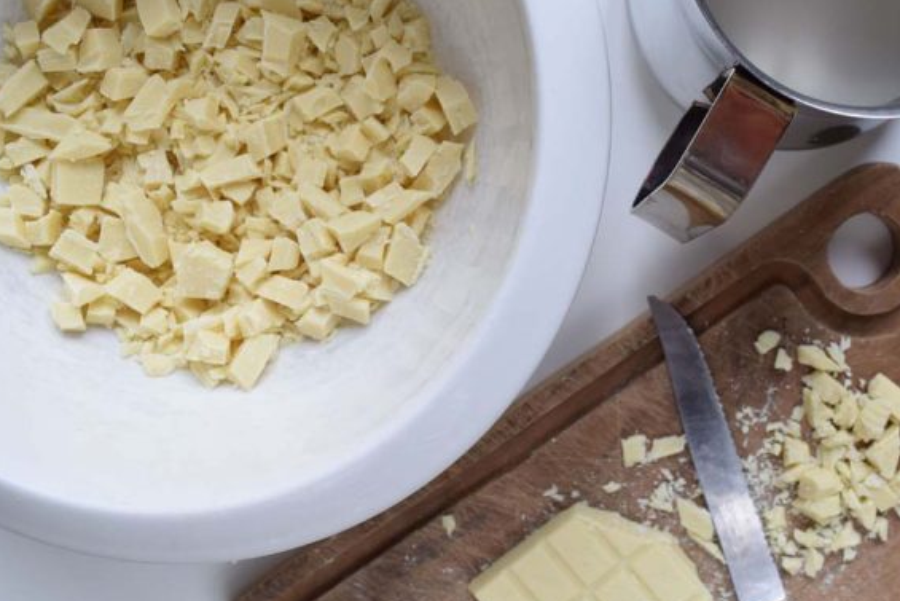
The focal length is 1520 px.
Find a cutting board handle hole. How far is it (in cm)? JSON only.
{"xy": [864, 251], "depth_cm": 60.9}
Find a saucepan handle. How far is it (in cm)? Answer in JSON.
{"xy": [714, 157], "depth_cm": 49.4}
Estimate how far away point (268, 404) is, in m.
0.54
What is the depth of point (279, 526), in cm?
49.7
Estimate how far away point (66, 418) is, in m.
0.52
